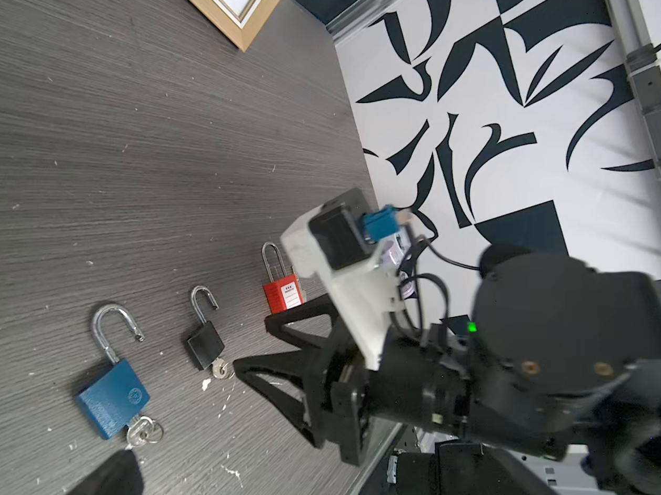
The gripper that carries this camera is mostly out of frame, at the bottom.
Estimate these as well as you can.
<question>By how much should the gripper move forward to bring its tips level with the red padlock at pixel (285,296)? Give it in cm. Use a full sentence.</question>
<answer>The along-axis distance from the fingertips to the red padlock at pixel (285,296) works out to 28.1 cm.</answer>
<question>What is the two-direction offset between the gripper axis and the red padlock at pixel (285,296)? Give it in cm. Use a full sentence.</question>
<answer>The alignment correction needed for the red padlock at pixel (285,296) in the tool frame is 1.9 cm to the left and 11.3 cm down.</answer>
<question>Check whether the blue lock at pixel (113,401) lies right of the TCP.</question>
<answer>No</answer>
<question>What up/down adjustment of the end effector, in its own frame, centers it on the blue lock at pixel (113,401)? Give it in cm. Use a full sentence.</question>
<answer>The up/down offset of the blue lock at pixel (113,401) from the tool axis, in the gripper frame, is 9.0 cm down.</answer>
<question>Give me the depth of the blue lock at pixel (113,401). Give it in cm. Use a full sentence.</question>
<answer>The z-distance from the camera to the blue lock at pixel (113,401) is 23.5 cm.</answer>
